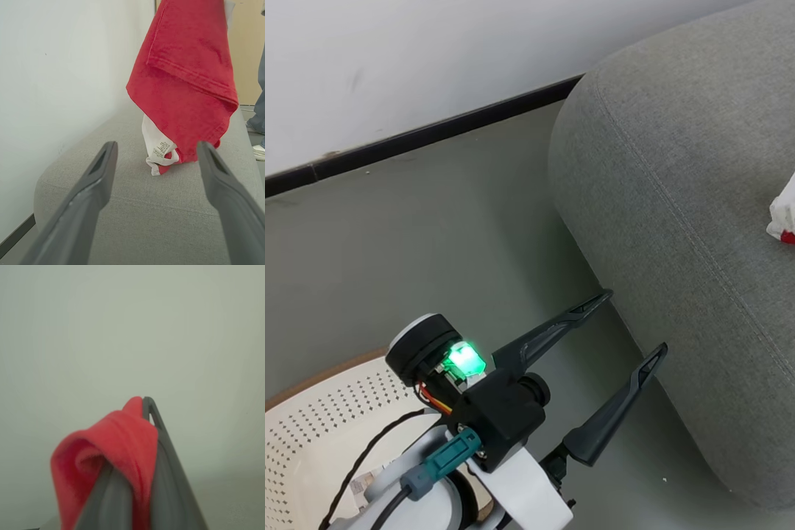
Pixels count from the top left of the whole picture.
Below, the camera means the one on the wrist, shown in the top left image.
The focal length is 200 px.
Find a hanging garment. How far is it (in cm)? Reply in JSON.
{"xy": [185, 71], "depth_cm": 34.2}
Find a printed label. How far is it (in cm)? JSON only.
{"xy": [157, 147], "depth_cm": 41.6}
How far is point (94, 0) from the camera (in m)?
0.994
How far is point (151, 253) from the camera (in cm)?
43.3
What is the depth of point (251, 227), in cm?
6.4
